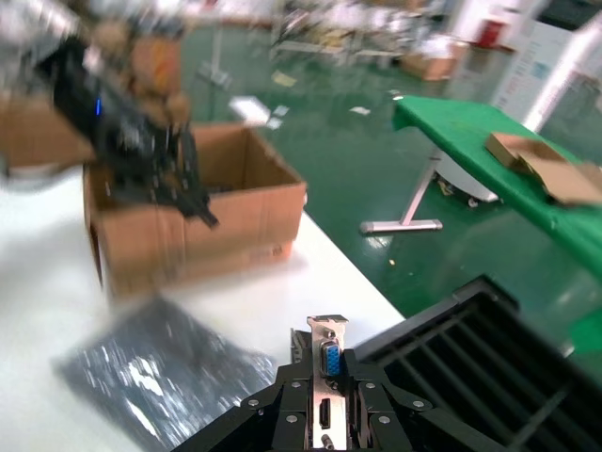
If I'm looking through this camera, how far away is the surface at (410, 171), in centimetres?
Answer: 265.9 centimetres
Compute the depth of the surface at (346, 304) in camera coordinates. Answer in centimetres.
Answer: 64.9 centimetres
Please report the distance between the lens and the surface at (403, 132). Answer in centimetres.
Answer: 322.4 centimetres
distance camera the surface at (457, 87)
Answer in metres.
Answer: 4.712 metres
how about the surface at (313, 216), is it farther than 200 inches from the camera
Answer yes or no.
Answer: No
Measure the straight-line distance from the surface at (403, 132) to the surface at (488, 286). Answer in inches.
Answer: 115.2 inches
